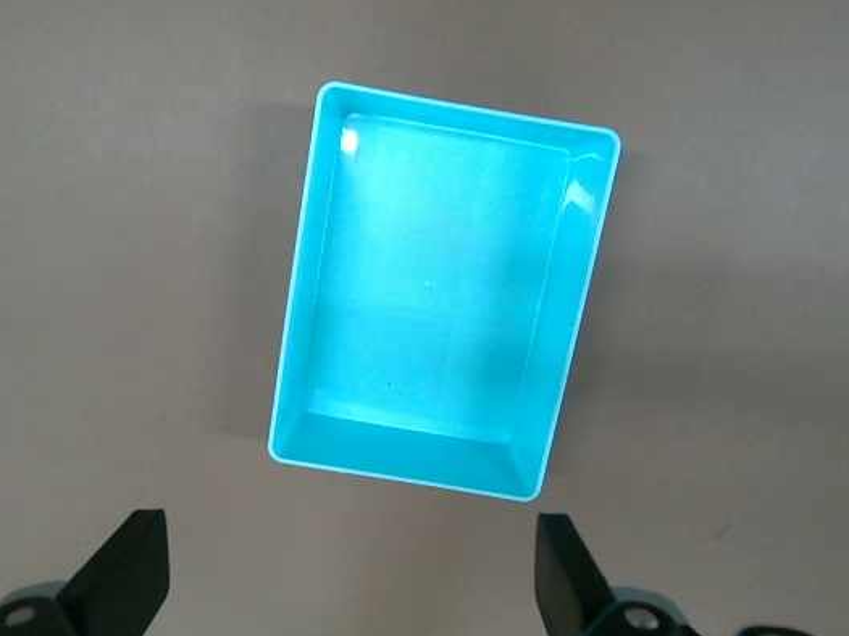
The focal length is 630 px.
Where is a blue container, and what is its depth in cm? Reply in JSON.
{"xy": [452, 217], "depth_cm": 60.5}
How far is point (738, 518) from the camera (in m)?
0.665
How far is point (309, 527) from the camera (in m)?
0.669
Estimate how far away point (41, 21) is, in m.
0.571
